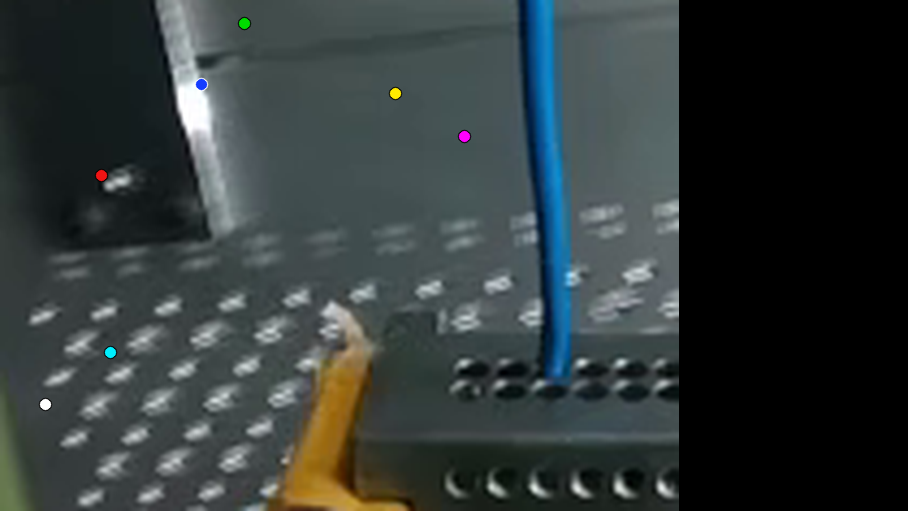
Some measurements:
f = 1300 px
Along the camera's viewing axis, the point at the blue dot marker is 0.37 meters out.
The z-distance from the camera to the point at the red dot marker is 0.39 meters.
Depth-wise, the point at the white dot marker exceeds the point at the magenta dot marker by 0.07 meters.
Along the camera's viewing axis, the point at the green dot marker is 0.36 meters out.
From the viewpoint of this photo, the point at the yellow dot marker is 0.36 meters away.
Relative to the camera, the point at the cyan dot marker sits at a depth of 0.41 meters.
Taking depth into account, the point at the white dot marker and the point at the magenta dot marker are 0.16 meters apart.
